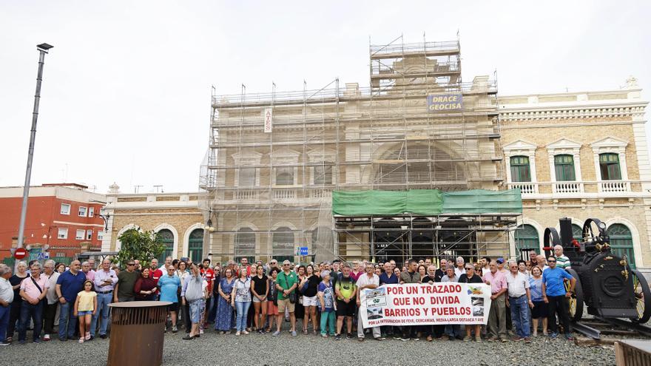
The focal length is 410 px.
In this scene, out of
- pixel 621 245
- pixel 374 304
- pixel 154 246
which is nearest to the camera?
pixel 374 304

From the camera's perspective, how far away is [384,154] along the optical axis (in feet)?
67.0

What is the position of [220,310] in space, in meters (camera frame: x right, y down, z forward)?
(-2.36, 2.88, 9.30)

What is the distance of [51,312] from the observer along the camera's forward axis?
866cm

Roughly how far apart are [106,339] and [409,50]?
18855 mm

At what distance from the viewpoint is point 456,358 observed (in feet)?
22.8

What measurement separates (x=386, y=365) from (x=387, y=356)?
593mm

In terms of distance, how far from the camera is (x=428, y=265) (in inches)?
392

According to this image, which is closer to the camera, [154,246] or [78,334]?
[78,334]

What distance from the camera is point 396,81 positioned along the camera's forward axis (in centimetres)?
2183

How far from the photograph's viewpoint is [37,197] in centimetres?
3588

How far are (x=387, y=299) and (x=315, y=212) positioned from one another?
463 inches

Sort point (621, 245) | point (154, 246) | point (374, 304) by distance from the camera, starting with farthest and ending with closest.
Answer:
1. point (621, 245)
2. point (154, 246)
3. point (374, 304)

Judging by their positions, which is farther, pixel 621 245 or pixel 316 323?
pixel 621 245

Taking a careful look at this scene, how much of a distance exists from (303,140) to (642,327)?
15481 millimetres

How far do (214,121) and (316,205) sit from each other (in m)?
7.34

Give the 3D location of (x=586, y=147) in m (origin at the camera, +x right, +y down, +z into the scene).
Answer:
(13.08, -1.78, 20.72)

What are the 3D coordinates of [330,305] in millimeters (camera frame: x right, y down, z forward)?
(103, 2616, 8852)

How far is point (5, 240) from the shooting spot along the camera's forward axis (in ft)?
111

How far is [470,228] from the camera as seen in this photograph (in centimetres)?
1748

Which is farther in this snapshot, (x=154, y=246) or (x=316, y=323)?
(x=154, y=246)

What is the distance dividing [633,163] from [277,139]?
17.7 m

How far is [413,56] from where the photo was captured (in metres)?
21.3
